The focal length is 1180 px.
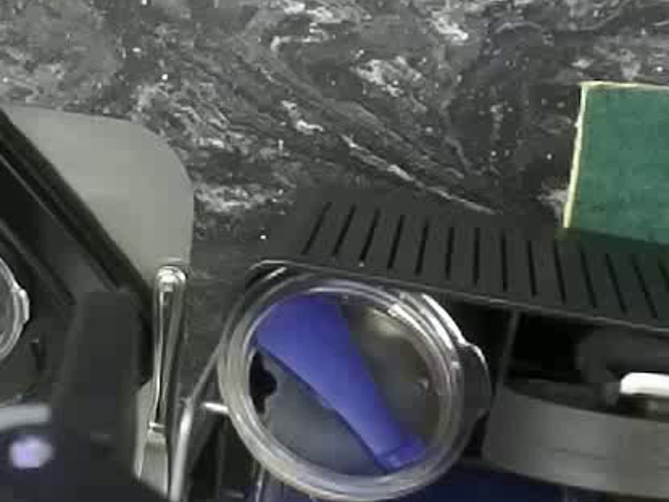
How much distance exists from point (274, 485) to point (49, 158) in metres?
0.36

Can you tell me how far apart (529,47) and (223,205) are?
16.2 centimetres

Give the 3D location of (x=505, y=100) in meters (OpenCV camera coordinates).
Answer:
(0.076, -0.068, 0.536)

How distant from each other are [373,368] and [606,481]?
0.08m

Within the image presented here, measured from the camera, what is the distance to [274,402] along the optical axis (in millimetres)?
401

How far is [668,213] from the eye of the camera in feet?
1.74

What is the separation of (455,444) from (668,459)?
6.7 cm

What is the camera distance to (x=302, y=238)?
0.44 meters

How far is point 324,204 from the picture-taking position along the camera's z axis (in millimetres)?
496

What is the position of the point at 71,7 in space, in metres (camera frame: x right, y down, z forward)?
(-0.125, -0.116, 0.551)

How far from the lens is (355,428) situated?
0.40m

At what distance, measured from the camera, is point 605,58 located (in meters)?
0.53

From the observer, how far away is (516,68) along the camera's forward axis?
1.743 ft

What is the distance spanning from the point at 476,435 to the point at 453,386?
0.072 feet

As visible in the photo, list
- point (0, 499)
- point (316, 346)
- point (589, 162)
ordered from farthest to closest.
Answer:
point (589, 162)
point (316, 346)
point (0, 499)

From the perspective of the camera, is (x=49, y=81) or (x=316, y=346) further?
(x=49, y=81)

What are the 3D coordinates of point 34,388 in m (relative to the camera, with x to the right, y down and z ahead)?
(-0.187, 0.085, 0.729)

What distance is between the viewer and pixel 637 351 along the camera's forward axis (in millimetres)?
404

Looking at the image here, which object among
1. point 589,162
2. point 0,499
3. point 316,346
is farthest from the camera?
point 589,162

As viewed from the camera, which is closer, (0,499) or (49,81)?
(0,499)

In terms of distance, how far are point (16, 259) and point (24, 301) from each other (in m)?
0.03

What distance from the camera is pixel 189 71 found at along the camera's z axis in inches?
21.79
